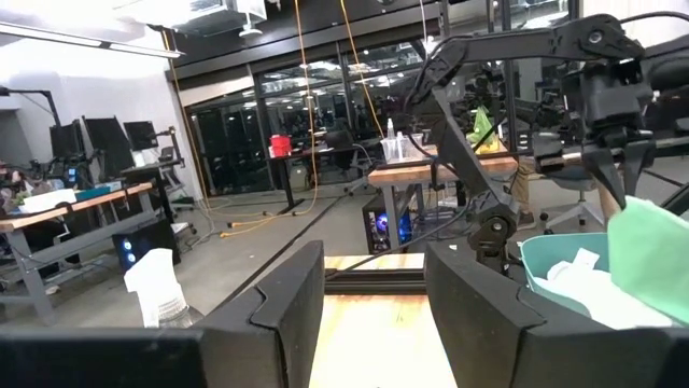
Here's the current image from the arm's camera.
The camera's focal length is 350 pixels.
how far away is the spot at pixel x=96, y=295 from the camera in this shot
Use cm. 294.4
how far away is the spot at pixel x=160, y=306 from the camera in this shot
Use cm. 30.9
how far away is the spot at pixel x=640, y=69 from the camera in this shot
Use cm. 44.8
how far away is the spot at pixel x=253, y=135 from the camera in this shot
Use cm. 519.5
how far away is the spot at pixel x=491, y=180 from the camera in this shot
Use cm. 60.0
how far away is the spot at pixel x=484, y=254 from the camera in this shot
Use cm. 60.8
